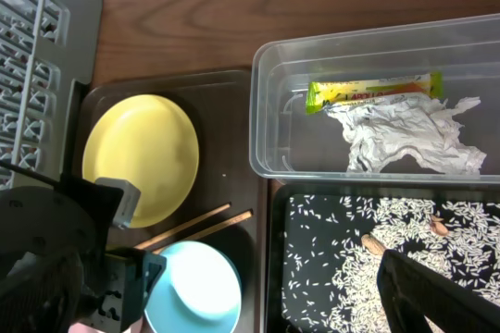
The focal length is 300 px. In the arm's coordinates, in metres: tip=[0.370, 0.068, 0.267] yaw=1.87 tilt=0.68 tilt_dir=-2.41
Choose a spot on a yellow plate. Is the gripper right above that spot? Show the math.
Yellow plate: pixel (141, 149)
Spot straight below the gripper: (301, 236)
Gap right in the picture ≈ -0.220 m
Gap up in the picture ≈ 0.118 m
Picture right, in the arm's axes = (cos(yaw), sin(yaw)) = (cos(1.87), sin(1.87)) = (-0.295, 0.956)
Picture up, in the arm's axes = (-sin(yaw), cos(yaw)) = (-0.956, -0.295)
Move = gap right * picture right + gap up * picture up = -0.220 * (-0.295, 0.956) + 0.118 * (-0.956, -0.295) = (-0.048, -0.245) m
Target = tip + move = (0.370, 0.068) + (-0.048, -0.245) = (0.322, -0.177) m
Length of the move = sqrt((-0.048)^2 + (-0.245)^2) = 0.250 m
Lined up (within 0.02 m)? 0.250 >= 0.02, so no
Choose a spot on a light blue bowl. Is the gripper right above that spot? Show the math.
Light blue bowl: pixel (180, 311)
Spot straight below the gripper: (301, 236)
Gap right in the picture ≈ -0.149 m
Gap up in the picture ≈ -0.094 m
Picture right, in the arm's axes = (cos(yaw), sin(yaw)) = (cos(1.87), sin(1.87)) = (-0.295, 0.956)
Picture up, in the arm's axes = (-sin(yaw), cos(yaw)) = (-0.956, -0.295)
Move = gap right * picture right + gap up * picture up = -0.149 * (-0.295, 0.956) + (-0.094) * (-0.956, -0.295) = (0.134, -0.115) m
Target = tip + move = (0.370, 0.068) + (0.134, -0.115) = (0.504, -0.047) m
Length of the move = sqrt(0.134^2 + (-0.115)^2) = 0.177 m
Lined up (within 0.02 m)? 0.177 >= 0.02, so no
